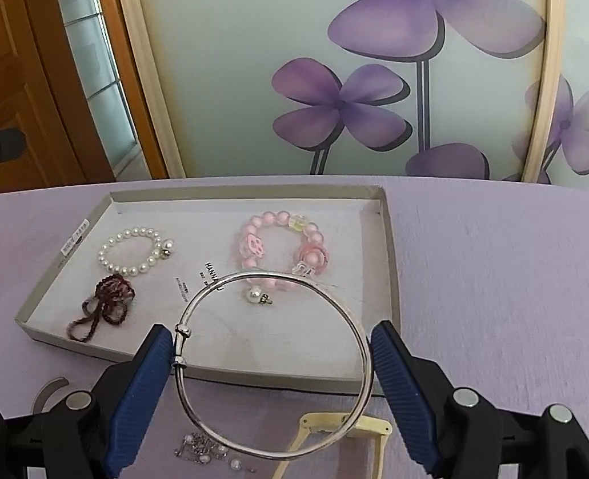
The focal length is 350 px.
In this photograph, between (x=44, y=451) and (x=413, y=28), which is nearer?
(x=44, y=451)

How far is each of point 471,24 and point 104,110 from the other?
2.109 m

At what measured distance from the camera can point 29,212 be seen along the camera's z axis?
16.04 inches

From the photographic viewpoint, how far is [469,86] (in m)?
0.576

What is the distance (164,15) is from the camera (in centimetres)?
55.4

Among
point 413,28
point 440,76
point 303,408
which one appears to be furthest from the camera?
point 440,76

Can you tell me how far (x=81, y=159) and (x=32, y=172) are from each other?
363 millimetres

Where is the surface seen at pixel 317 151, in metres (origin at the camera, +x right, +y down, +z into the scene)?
(0.049, -0.186, 0.727)

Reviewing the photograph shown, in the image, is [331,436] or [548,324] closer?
[331,436]

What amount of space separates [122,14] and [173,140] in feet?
1.025

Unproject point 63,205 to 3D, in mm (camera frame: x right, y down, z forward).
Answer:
(-315, -47, 405)

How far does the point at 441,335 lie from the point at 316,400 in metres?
0.097

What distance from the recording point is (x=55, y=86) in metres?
1.313

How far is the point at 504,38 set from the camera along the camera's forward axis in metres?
0.496

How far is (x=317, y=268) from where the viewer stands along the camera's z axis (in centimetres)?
27.3

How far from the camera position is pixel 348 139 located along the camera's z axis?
699mm

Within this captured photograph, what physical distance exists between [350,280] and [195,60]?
57.6cm

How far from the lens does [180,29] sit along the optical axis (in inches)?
22.61

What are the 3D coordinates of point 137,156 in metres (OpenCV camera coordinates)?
(-1.105, -0.589, 2.281)

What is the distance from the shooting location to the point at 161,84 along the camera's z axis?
66.0 centimetres

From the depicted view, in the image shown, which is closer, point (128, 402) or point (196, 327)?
point (128, 402)

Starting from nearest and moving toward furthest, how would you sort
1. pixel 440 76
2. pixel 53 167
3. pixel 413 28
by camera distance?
pixel 413 28
pixel 440 76
pixel 53 167

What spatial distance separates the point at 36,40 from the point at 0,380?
1.695m
